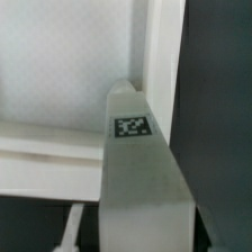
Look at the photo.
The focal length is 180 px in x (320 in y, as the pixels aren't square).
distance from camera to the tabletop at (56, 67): 17.8 cm.
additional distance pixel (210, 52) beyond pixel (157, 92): 2.6 cm.
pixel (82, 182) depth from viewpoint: 17.5 cm.
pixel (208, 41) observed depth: 19.2 cm.
